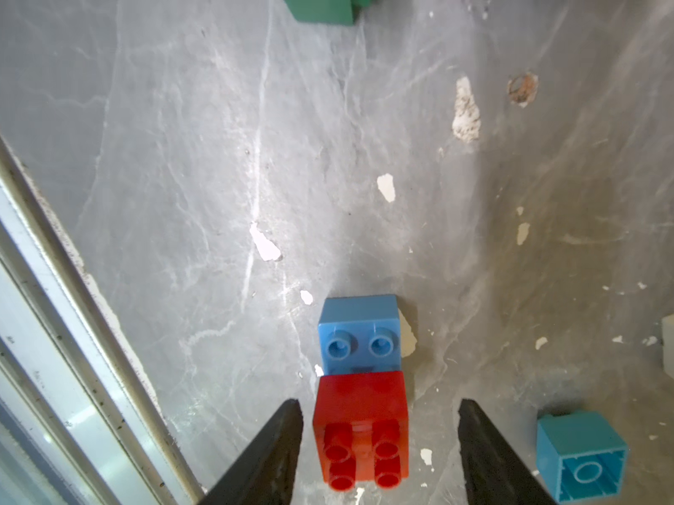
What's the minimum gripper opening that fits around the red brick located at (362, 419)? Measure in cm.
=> Probably around 3.2 cm.
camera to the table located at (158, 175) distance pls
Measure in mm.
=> Around 107 mm.
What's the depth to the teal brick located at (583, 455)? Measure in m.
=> 0.133 m, roughly.
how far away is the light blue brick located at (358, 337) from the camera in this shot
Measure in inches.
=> It's about 4.4 in away.
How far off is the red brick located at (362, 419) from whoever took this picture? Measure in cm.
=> 9.7 cm, roughly.
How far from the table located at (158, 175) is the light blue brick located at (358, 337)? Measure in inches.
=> 3.8 in
